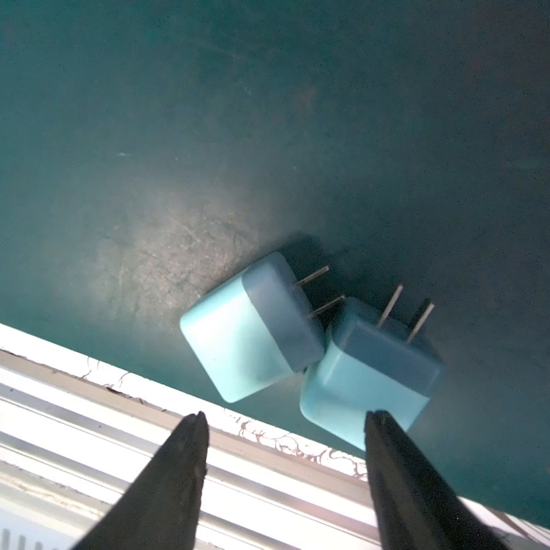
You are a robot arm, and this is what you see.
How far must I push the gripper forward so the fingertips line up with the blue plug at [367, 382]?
Around 26 mm to go.

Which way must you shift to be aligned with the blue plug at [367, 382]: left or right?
Easy: right.

